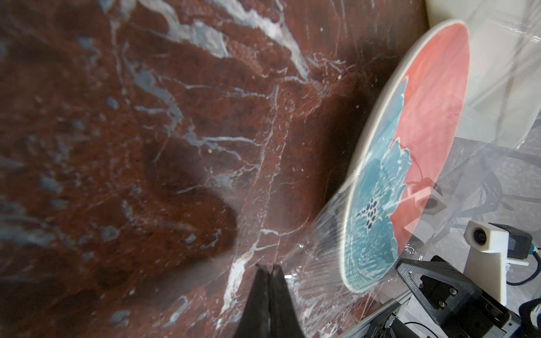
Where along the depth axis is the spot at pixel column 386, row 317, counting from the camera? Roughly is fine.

Depth: 41cm.

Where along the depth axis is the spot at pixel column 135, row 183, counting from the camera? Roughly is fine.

Depth: 7cm.

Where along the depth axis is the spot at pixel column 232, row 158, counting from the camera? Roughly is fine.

Depth: 9cm.

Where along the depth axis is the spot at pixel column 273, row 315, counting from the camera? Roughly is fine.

Depth: 7cm.

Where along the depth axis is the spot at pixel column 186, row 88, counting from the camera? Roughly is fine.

Depth: 7cm.

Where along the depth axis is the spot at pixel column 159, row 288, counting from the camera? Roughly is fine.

Depth: 8cm.

